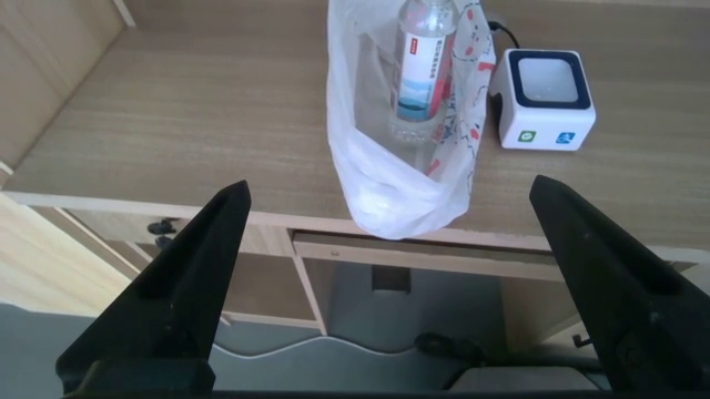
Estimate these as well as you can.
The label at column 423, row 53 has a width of 0.055 m.
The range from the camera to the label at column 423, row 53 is 0.327 m.
